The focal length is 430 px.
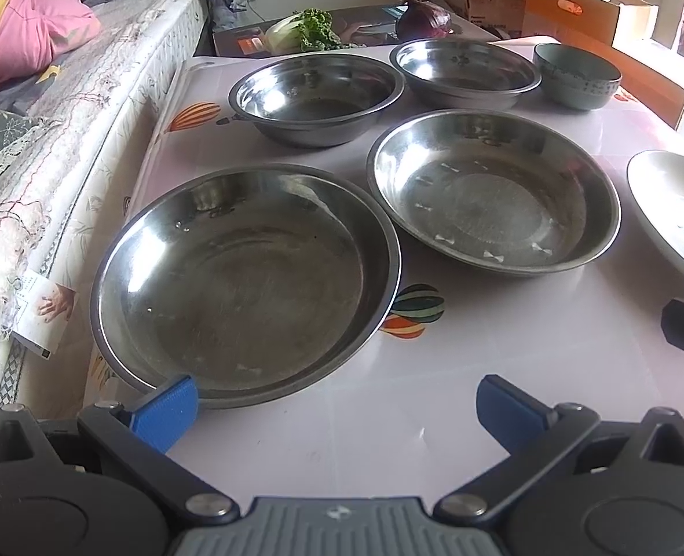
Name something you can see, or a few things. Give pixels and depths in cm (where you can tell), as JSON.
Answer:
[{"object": "quilted mattress", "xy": [14, 185], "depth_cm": 28.3}, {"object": "teal ceramic bowl", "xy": [575, 75]}, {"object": "red cabbage", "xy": [422, 18], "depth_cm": 62.5}, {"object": "pink table", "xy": [391, 439], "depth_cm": 21.5}]

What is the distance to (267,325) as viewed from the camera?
0.866 ft

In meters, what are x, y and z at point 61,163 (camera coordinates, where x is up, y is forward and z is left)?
(0.111, 0.341, 0.269)

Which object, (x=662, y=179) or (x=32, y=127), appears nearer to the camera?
(x=662, y=179)

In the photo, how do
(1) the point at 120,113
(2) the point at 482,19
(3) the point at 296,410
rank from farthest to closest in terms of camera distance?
(2) the point at 482,19, (1) the point at 120,113, (3) the point at 296,410

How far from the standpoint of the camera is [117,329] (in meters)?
0.240

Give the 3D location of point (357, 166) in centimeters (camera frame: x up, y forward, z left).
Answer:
(9.6, 36.3, -1.4)

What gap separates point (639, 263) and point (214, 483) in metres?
0.333

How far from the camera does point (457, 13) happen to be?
5.056 feet

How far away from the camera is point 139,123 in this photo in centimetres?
62.2

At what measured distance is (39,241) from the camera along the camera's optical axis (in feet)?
0.956

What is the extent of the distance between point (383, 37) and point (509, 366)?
71.2cm

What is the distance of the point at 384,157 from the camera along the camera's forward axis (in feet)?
1.069

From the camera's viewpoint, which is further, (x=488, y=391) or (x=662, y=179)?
(x=662, y=179)

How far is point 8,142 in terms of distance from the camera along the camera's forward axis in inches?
13.31

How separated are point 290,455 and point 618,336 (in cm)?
21.9

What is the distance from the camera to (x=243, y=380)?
239 mm

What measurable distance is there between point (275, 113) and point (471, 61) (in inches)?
9.44
